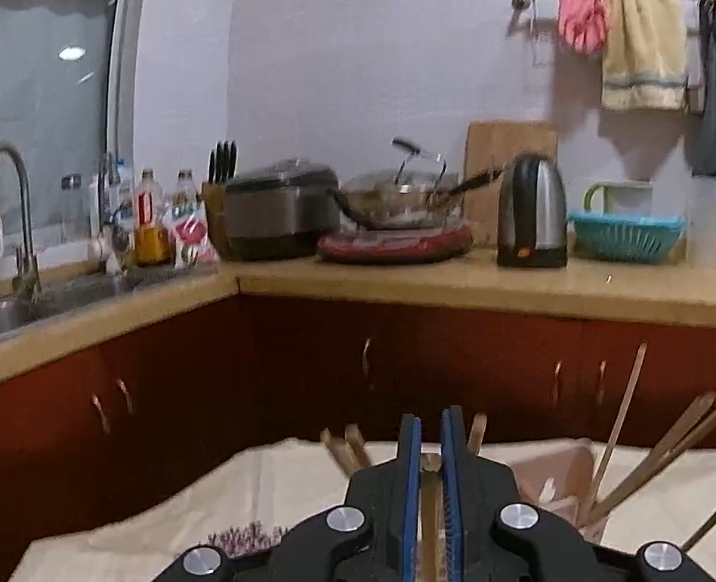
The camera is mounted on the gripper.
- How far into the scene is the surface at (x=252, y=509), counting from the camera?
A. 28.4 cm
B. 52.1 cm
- B
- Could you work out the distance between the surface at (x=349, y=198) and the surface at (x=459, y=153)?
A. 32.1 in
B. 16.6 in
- B
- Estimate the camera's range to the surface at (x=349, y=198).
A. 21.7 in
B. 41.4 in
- B
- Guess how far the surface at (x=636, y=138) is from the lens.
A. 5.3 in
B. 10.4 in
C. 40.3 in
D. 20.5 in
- C
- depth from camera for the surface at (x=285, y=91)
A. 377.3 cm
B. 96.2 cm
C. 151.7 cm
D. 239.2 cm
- C
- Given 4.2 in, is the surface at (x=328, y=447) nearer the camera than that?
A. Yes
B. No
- B
